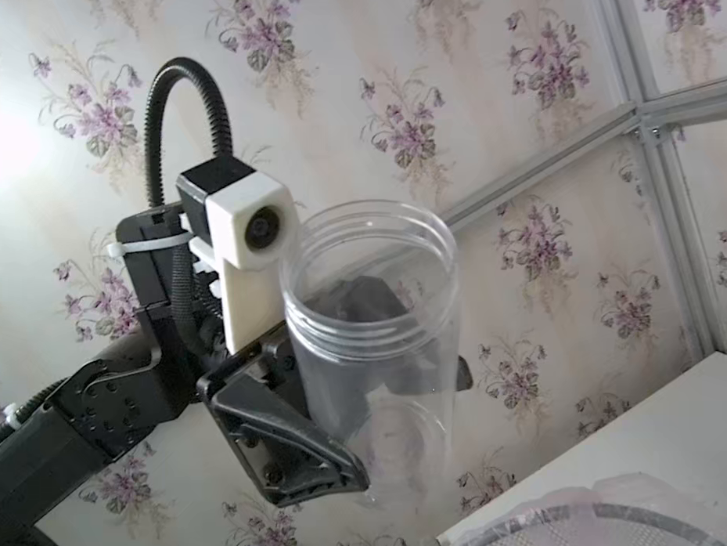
measured distance the surface at (532,488) to the surface at (133,512) ... 57 centimeters.
the surface at (635,386) z-depth ... 84 centimeters.
camera-to-surface at (563,244) distance ... 79 centimeters.
